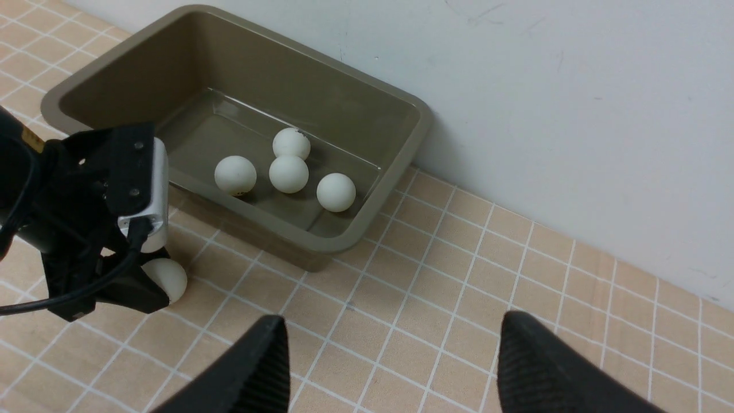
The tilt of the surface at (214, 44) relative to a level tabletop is 85 deg.
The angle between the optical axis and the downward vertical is 41 deg.
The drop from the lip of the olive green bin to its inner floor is 92 millimeters.
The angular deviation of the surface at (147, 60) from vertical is 11 deg.
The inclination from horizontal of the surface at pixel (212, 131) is 1 deg.
